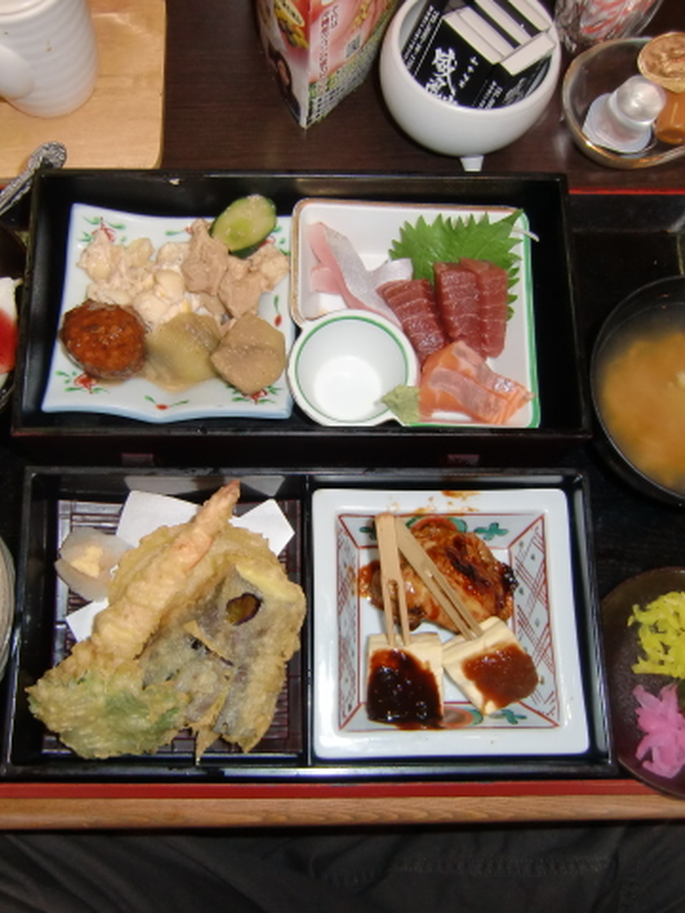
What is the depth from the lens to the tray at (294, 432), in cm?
43.4
